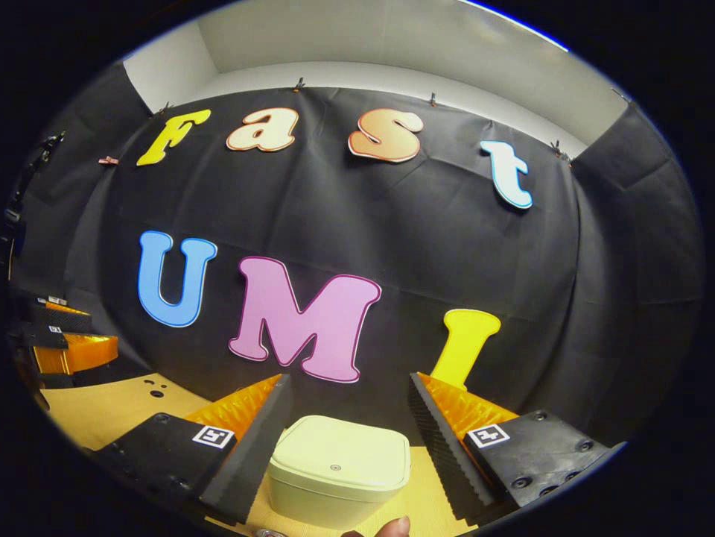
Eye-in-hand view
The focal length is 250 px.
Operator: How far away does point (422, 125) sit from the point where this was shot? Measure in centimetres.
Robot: 56.6 centimetres.
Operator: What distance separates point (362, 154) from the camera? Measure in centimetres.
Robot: 55.4 centimetres.
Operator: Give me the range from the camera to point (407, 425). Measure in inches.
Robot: 20.3 inches.
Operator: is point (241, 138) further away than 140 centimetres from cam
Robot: No.
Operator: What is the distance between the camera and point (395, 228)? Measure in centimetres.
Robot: 53.4 centimetres.
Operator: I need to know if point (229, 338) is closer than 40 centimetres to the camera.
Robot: No.
